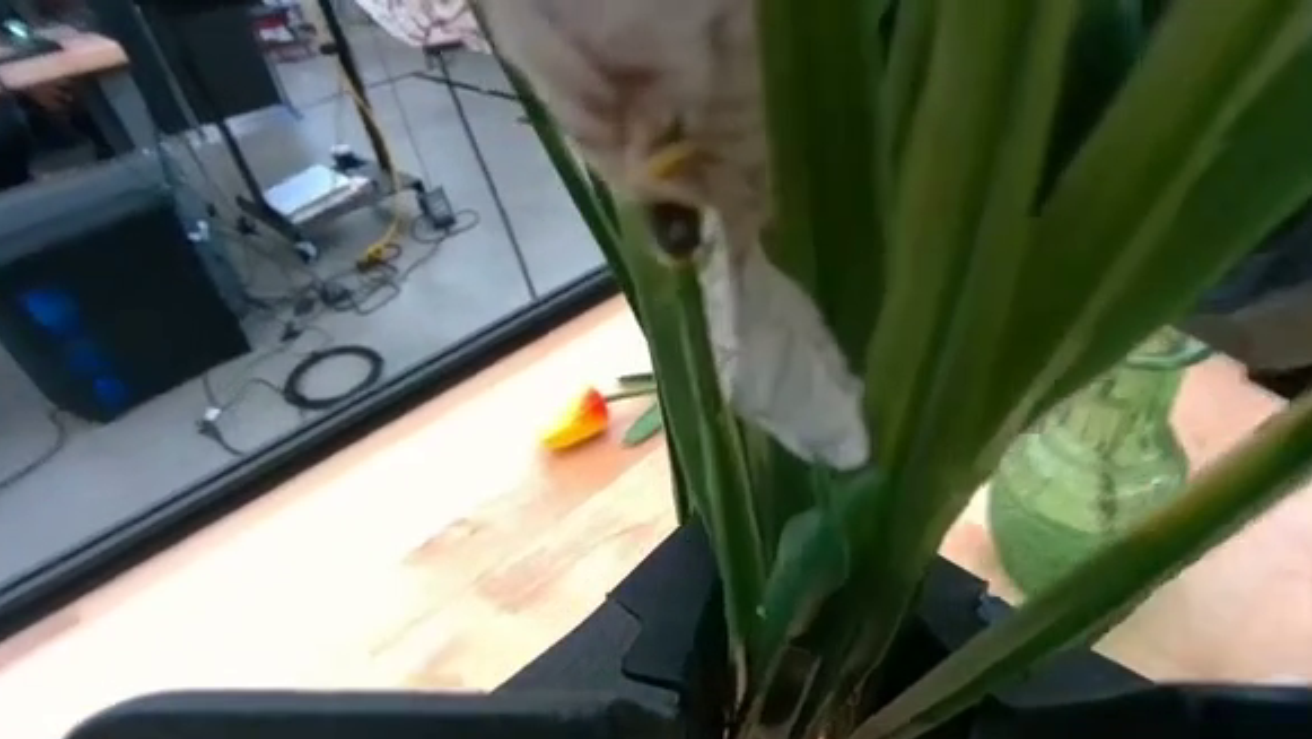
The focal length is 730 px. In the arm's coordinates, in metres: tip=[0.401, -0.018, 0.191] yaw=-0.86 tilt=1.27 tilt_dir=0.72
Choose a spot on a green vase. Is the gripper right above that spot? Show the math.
Green vase: pixel (1096, 464)
Spot straight below the gripper: below the picture
Offset right in the picture ≈ 0.139 m
Offset up in the picture ≈ 0.137 m
Picture right, in the arm's axes = (cos(yaw), sin(yaw)) = (cos(-0.86), sin(-0.86)) = (0.652, -0.758)
Picture up, in the arm's axes = (-sin(yaw), cos(yaw)) = (0.758, 0.652)
Move = offset right × picture right + offset up × picture up = 0.139 × (0.652, -0.758) + 0.137 × (0.758, 0.652) = (0.194, -0.016) m
Goal = tip + move = (0.401, -0.018) + (0.194, -0.016) = (0.595, -0.034) m
Distance to move = √(0.194² + (-0.016)²) = 0.195 m
Lined up (within 0.02 m)? 0.195 ≥ 0.02, so no
